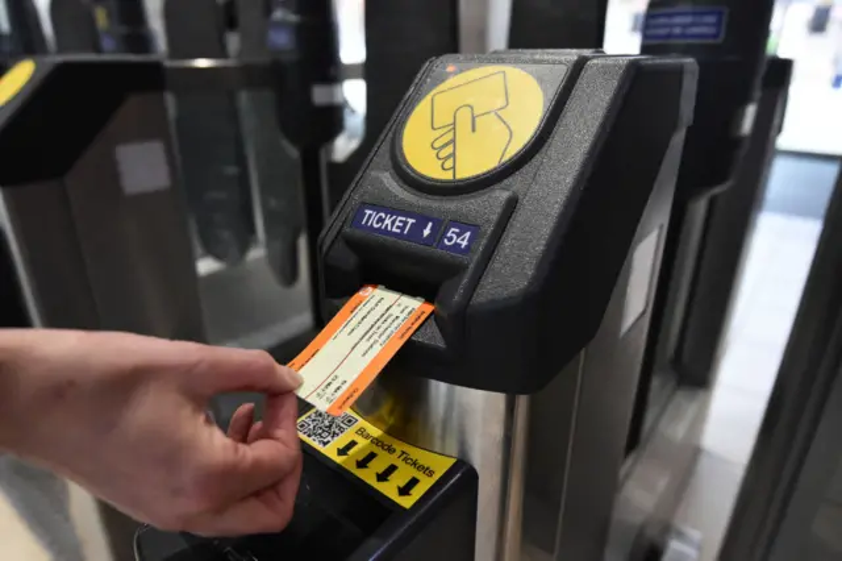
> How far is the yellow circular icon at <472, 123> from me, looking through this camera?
roughly 0.483 m
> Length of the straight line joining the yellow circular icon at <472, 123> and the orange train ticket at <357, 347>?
roughly 0.138 m
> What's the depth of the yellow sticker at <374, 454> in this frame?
roughly 0.493 m
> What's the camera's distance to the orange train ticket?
roughly 0.462 m
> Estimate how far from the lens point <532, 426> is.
roughly 0.502 m
